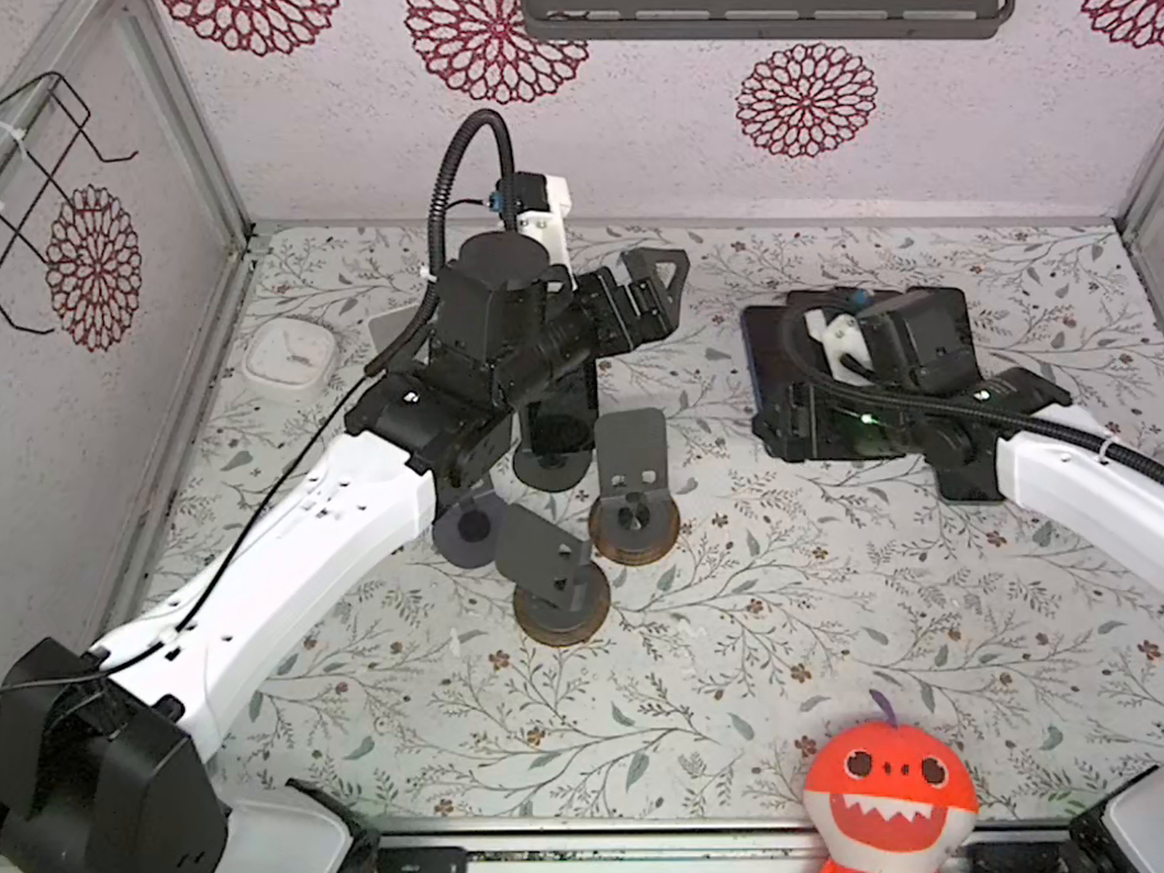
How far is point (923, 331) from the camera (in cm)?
67.9
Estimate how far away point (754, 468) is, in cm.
101.2
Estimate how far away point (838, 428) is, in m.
0.78
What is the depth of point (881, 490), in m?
1.00
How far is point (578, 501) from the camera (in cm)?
98.4
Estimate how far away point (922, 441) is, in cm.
65.4
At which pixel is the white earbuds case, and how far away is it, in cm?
(289, 349), 106.7 cm
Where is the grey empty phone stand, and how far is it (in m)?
(466, 538), 0.956 m
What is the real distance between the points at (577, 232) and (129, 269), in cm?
51.9
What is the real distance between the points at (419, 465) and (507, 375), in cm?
9.7
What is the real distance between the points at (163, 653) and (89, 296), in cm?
66.1
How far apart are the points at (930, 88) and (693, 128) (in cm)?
28.9
